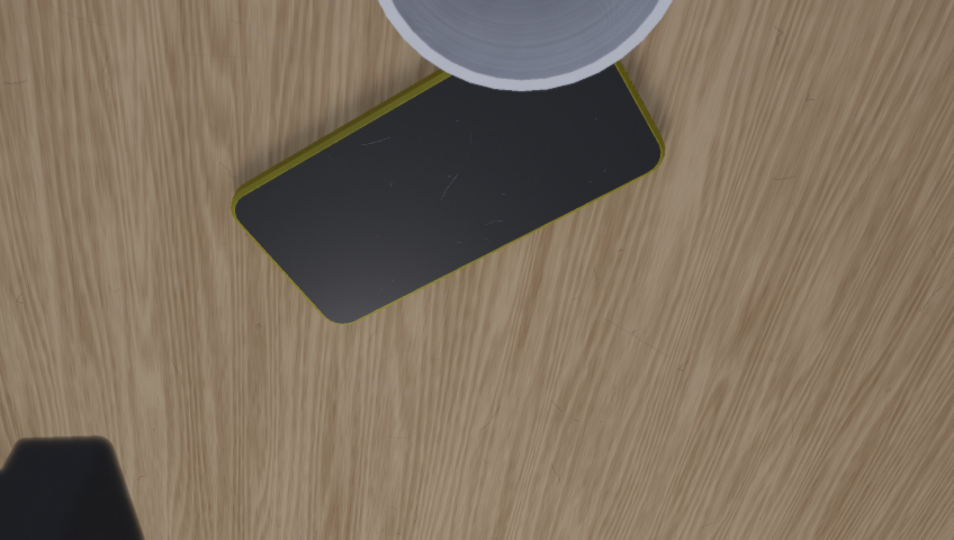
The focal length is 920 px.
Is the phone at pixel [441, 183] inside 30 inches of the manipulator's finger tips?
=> yes
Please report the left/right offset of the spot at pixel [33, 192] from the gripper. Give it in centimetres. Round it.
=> left: 18 centimetres
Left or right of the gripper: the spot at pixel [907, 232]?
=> right
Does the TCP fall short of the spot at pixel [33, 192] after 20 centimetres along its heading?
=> yes
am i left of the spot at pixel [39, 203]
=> no
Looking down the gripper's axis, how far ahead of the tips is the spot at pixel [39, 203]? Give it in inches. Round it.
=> 10 inches
